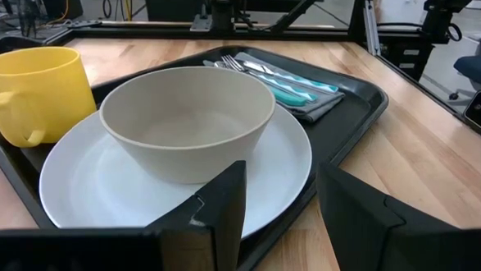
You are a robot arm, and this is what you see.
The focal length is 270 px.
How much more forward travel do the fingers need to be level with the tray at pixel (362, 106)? 30.7 cm
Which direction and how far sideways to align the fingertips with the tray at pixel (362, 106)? right by 15.4 cm
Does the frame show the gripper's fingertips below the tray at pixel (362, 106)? yes
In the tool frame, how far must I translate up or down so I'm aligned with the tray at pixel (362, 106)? down by 5.9 cm
